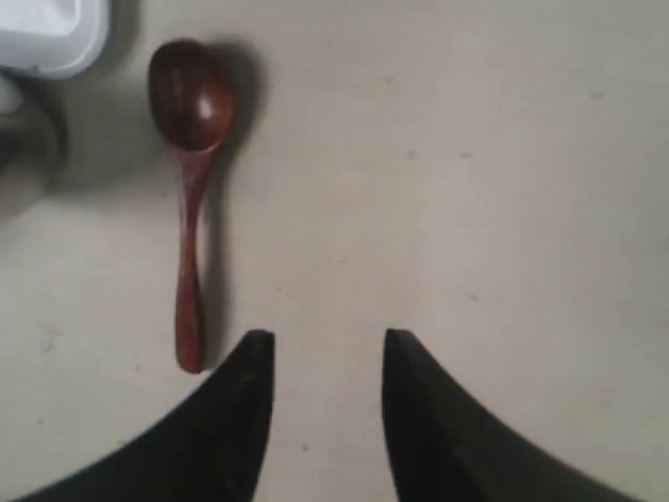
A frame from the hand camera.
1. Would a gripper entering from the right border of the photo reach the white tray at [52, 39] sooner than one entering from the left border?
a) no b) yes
a) no
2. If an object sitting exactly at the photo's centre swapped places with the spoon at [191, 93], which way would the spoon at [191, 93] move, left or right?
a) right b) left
a) right
